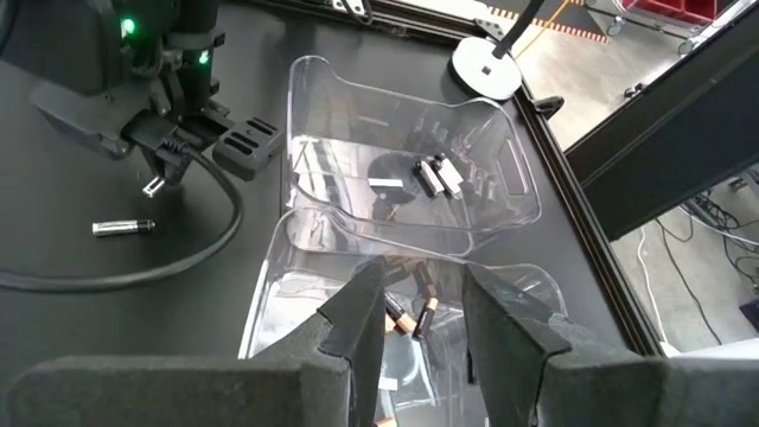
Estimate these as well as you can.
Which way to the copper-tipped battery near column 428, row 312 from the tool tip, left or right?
Right.
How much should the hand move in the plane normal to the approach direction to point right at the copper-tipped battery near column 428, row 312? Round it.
Right: 3 cm / down: 17 cm.
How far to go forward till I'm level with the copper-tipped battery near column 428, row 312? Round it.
22 cm.
